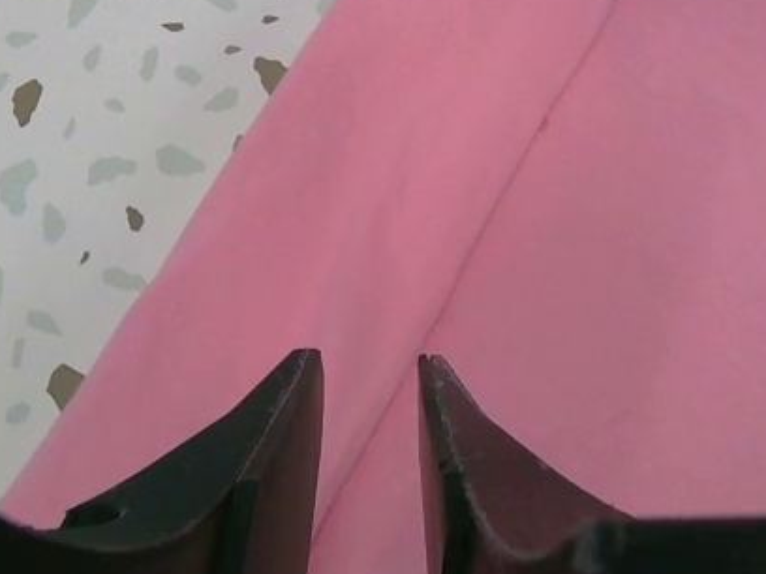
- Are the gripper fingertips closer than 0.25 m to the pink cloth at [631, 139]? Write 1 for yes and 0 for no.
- 1
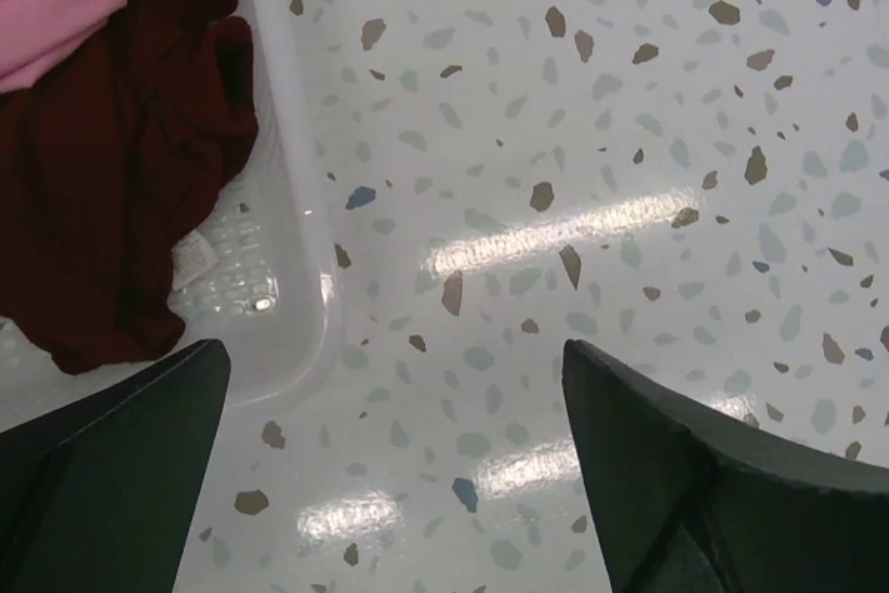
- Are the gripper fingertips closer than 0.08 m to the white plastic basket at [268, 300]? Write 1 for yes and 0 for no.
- 0
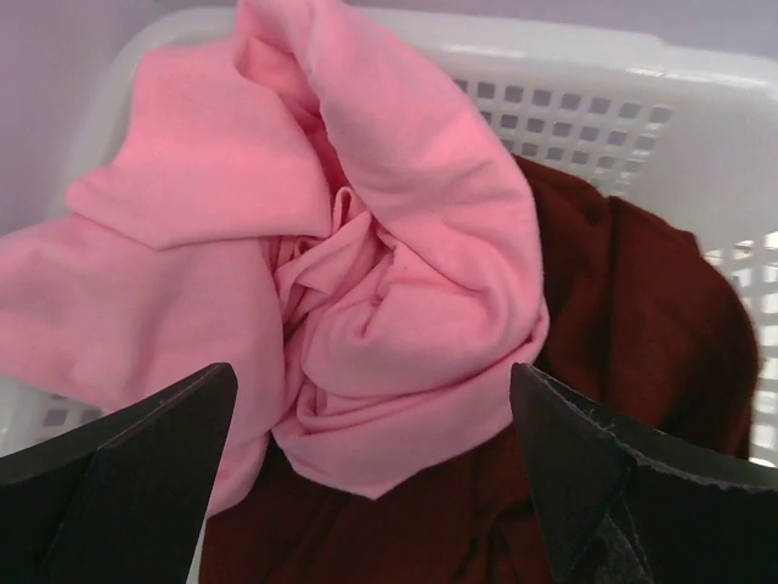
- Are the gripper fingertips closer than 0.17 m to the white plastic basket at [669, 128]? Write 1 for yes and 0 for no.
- 1
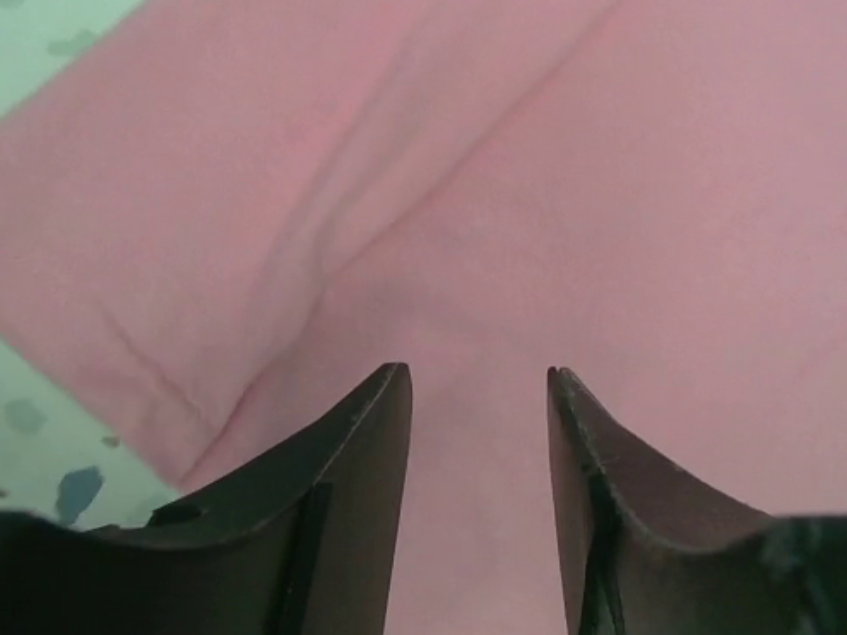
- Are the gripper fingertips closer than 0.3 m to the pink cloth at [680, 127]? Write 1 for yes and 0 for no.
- 1
